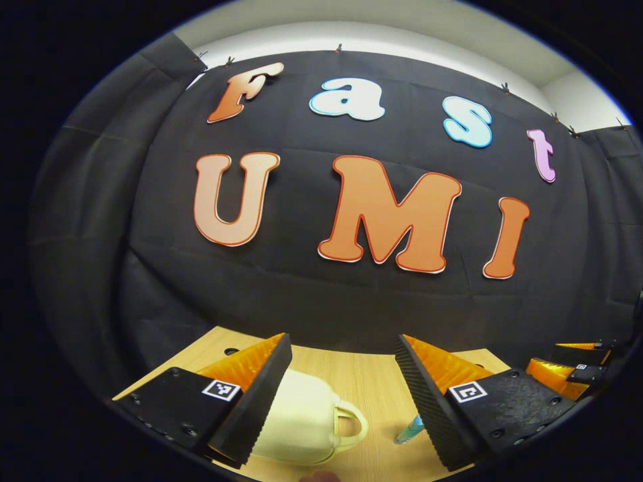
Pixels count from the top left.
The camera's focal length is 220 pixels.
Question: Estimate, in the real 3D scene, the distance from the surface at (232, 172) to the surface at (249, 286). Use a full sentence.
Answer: From the surface at (232, 172) to the surface at (249, 286) it is 41.3cm.

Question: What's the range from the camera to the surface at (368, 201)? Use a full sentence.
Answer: The surface at (368, 201) is at a depth of 57.1cm.

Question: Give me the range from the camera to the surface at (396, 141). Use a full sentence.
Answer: As far as I can tell, the surface at (396, 141) is 54.7cm from the camera.

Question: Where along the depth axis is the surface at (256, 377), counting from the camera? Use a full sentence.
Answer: Measured from the camera, the surface at (256, 377) is 8.3cm away.

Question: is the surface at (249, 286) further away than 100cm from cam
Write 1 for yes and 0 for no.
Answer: 0

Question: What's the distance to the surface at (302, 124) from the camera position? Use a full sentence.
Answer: Relative to the camera, the surface at (302, 124) sits at a depth of 56.7cm.

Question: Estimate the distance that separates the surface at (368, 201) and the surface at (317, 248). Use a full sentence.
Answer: distance from the surface at (368, 201) to the surface at (317, 248) is roughly 20.8cm

